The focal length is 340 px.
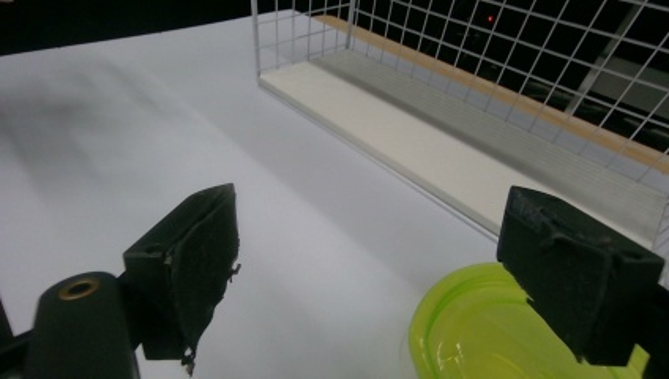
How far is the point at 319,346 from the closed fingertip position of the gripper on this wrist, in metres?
0.117

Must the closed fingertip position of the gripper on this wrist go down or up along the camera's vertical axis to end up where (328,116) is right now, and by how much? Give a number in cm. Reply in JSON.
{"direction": "up", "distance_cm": 8.1}

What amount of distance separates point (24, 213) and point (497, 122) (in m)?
0.427

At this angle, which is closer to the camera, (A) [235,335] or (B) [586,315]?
(B) [586,315]

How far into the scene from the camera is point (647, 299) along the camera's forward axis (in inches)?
2.41

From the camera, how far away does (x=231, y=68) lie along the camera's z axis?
0.435 m

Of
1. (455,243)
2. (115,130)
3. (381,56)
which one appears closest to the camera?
(455,243)

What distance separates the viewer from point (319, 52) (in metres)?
0.477

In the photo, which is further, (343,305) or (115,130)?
(115,130)

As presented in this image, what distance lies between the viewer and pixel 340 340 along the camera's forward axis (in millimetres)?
197

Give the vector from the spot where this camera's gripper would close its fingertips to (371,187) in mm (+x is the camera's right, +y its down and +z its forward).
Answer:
(24, -8, 185)

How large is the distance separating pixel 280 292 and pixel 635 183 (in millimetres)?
332

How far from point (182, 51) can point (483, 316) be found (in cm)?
47.4

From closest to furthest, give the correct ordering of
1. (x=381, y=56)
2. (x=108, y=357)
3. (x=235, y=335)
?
1. (x=108, y=357)
2. (x=235, y=335)
3. (x=381, y=56)

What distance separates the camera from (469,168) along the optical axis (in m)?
0.307

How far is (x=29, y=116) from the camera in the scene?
0.323 meters

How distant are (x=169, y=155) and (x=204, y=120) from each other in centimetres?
6.1

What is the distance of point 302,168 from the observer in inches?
12.07

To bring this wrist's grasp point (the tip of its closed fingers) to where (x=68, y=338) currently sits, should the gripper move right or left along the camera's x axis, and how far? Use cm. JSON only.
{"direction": "left", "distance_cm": 4.8}

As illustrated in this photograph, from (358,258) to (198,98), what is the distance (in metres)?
0.259

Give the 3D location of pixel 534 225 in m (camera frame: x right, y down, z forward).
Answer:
(0.046, 0.008, 0.079)

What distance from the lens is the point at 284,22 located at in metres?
0.573

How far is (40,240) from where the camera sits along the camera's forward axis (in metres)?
0.226

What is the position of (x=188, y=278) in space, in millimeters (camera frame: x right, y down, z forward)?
(-29, 18, 68)

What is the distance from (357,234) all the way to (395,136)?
0.398ft

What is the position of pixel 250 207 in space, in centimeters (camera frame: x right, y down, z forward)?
(-6.5, 1.4, 26.6)

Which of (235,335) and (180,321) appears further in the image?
(235,335)
